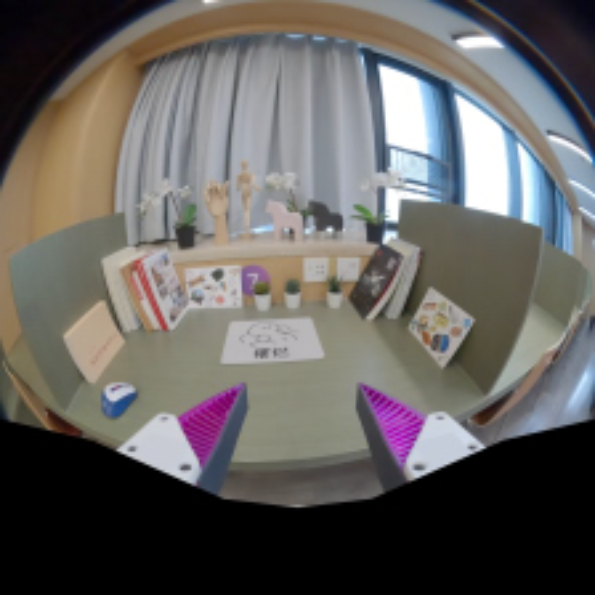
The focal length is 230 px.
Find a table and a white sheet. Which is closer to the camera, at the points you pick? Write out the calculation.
Table: at (293, 399), depth ~ 43.9 cm
White sheet: at (272, 341), depth ~ 62.8 cm
Compare the depths: 43.9 < 62.8
Closer: table
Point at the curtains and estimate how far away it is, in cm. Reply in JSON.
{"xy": [253, 120], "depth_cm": 89.2}
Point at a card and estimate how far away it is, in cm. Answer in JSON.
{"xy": [439, 325], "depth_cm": 54.7}
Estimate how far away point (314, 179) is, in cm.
104.1
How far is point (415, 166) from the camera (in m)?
1.206
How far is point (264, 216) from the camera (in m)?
1.124
